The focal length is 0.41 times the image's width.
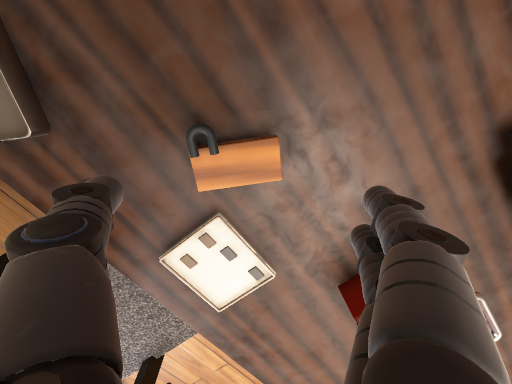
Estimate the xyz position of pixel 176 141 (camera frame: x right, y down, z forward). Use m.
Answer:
(-0.111, -0.070, 0.312)

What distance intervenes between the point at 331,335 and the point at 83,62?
2.022 feet

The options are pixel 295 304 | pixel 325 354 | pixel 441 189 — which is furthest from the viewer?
pixel 325 354

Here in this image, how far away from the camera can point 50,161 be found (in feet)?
1.03

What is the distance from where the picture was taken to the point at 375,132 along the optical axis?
0.32m

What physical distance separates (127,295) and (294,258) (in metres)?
0.60

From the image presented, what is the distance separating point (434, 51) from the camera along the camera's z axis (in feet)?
0.93

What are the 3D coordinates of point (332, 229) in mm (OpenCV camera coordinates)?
(127, 62, 372)

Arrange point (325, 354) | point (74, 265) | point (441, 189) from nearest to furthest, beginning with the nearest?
1. point (74, 265)
2. point (441, 189)
3. point (325, 354)

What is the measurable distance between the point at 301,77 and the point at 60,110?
317mm

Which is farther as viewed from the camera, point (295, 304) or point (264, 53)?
point (295, 304)

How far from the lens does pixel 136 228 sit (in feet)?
1.18

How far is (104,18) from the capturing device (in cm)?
25.9

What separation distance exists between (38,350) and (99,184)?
10.1 cm

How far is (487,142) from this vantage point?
0.33 meters

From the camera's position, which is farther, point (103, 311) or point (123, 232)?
point (123, 232)

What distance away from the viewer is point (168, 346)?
78.6 centimetres

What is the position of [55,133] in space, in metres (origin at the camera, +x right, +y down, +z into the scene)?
(-0.271, -0.079, 0.302)

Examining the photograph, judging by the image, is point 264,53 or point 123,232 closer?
point 264,53

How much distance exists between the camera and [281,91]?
294 millimetres

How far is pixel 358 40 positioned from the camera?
27.6cm

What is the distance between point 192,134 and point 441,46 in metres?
0.33

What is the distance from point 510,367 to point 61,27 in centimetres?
105.6
